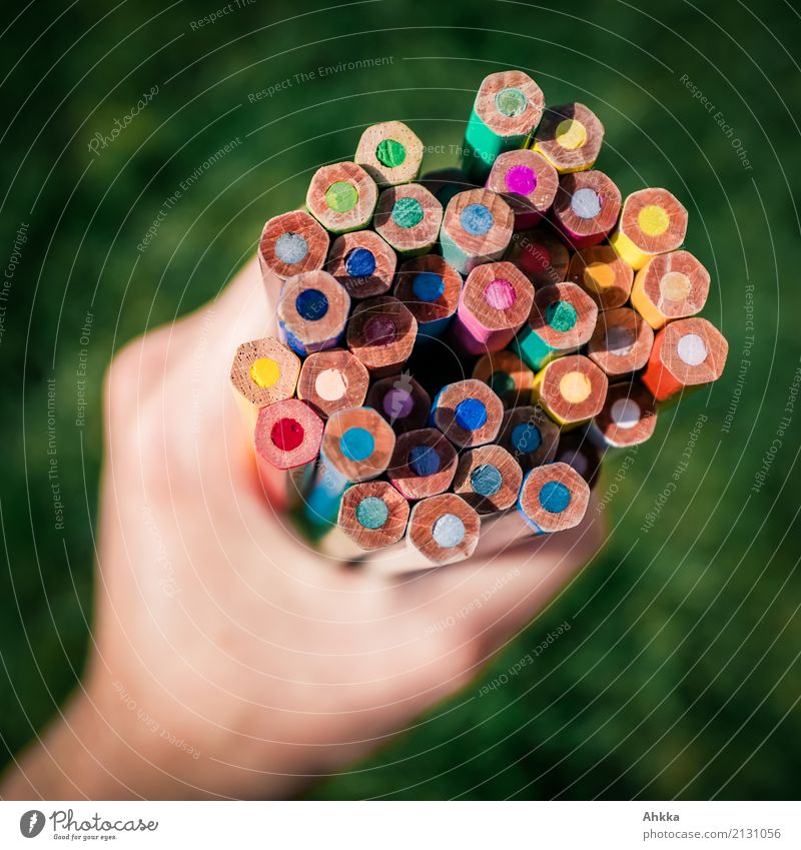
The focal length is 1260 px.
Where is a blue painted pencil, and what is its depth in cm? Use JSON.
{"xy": [347, 460], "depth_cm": 13.2}
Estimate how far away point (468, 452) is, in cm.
13.8
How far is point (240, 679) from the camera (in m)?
0.17
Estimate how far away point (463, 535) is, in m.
0.14
